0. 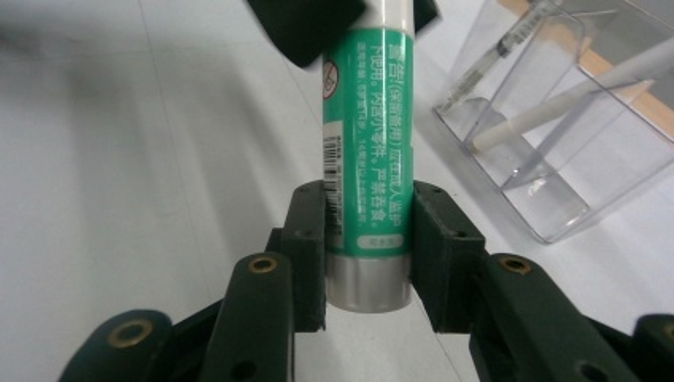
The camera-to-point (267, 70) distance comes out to 25.7 cm.
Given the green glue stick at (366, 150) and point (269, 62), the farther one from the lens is point (269, 62).
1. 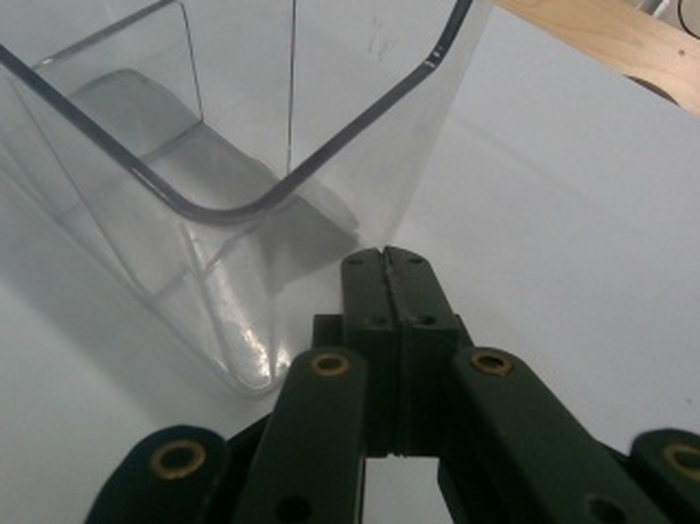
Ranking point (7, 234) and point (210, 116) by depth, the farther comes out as point (210, 116).
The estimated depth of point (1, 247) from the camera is 13.7 cm.
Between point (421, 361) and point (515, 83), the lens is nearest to point (421, 361).
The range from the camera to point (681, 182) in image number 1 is 18.8 cm.
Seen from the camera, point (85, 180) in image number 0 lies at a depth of 17.8 cm.
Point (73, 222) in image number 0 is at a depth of 16.4 cm.
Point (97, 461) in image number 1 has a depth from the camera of 11.4 cm.
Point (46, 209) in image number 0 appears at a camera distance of 16.5 cm.
